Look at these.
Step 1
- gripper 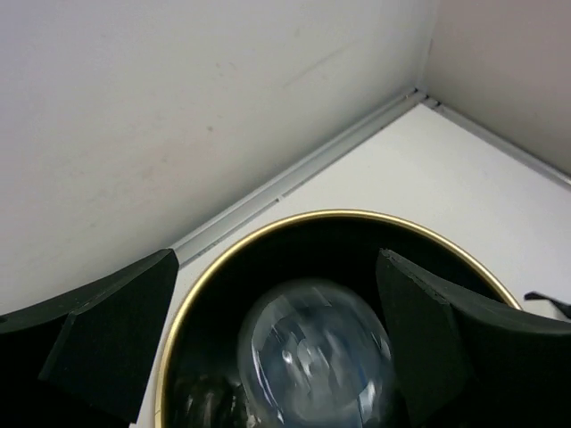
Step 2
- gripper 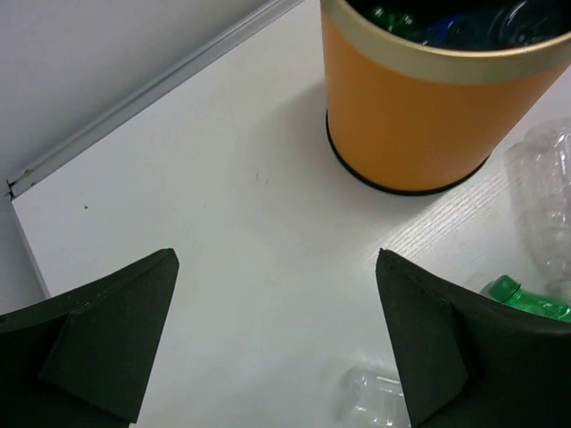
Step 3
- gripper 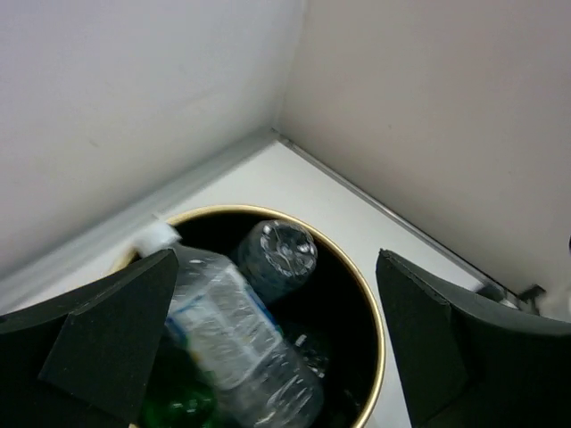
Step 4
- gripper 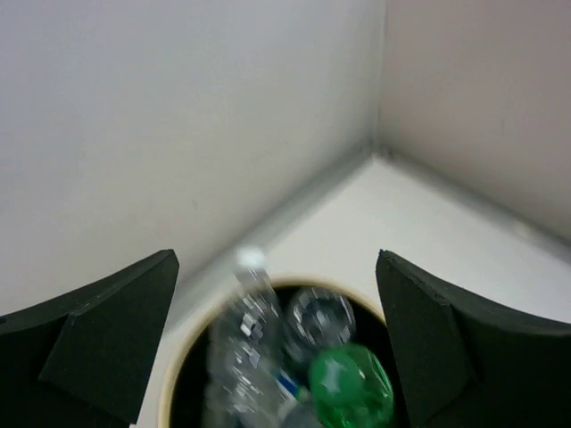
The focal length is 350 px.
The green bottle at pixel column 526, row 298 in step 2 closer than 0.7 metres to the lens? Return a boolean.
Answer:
true
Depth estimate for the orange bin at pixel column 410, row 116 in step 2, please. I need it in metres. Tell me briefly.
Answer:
Roughly 0.294 metres from the viewpoint.
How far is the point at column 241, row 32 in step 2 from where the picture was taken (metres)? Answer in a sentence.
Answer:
The point at column 241, row 32 in step 2 sits about 0.587 metres away.
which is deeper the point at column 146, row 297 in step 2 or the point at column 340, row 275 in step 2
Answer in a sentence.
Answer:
The farther one is the point at column 340, row 275 in step 2.
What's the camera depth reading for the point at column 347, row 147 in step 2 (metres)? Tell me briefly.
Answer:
0.435 metres.
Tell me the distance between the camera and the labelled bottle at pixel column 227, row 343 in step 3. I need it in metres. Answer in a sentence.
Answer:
Its depth is about 0.250 metres.
